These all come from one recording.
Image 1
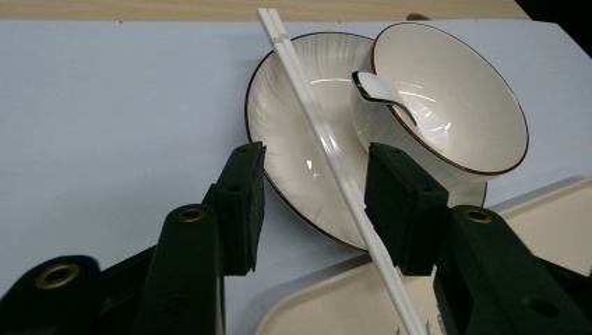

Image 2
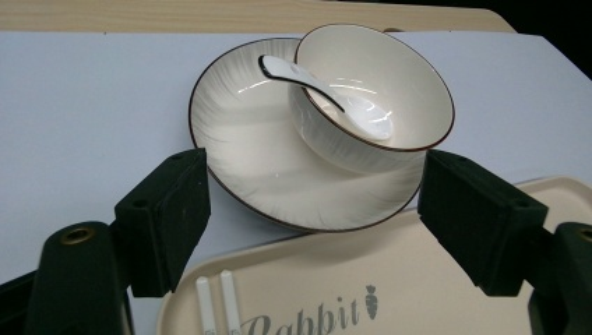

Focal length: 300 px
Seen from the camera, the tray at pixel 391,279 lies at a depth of 203 mm.
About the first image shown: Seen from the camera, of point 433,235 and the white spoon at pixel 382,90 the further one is the white spoon at pixel 382,90.
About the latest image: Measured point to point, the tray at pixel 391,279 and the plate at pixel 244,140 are 144 mm apart.
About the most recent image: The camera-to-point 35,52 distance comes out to 244 mm.
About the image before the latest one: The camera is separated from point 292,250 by 187 mm.
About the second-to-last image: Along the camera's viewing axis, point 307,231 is 195 mm out.
